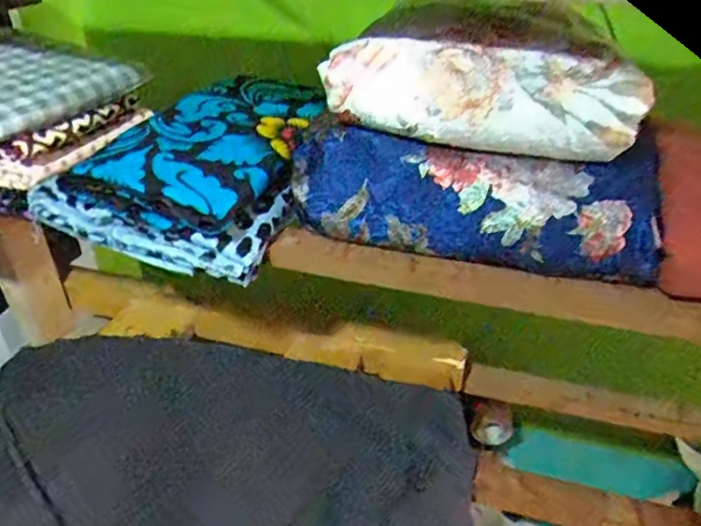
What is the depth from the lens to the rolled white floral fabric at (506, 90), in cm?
43.7
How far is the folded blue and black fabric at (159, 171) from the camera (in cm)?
56.2
